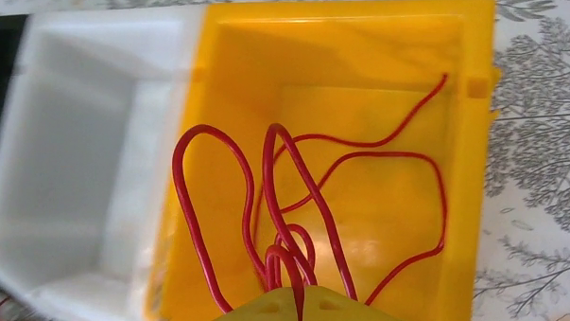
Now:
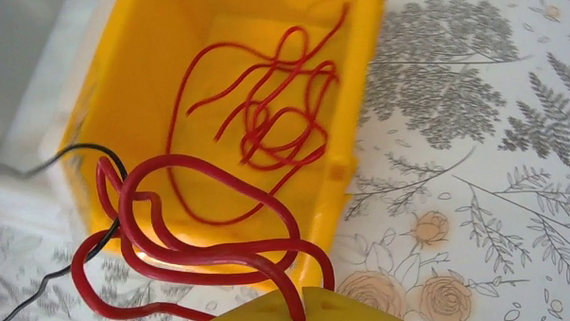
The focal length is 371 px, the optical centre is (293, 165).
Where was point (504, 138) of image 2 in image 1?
out of view
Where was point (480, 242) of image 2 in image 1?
out of view
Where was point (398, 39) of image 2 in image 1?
[505, 87]
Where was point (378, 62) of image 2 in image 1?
hidden
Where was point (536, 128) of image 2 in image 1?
out of view
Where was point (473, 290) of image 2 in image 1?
out of view
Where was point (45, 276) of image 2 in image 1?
out of view
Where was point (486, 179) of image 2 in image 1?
out of view
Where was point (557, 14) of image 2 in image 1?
out of view
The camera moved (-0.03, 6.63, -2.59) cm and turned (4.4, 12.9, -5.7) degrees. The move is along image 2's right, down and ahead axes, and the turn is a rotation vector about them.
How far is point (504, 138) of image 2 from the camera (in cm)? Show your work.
Match in image 1: out of view, so can't triangulate
Depth by eye ≈ 21.7 cm
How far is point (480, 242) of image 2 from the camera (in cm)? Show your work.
Match in image 1: out of view, so can't triangulate
Depth by eye ≈ 20.4 cm
